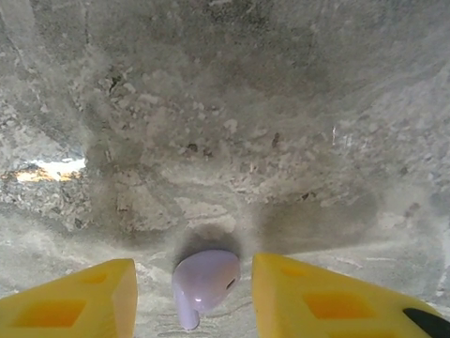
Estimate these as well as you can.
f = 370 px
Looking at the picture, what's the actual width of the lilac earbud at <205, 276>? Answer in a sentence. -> I'd estimate 1.3 cm.
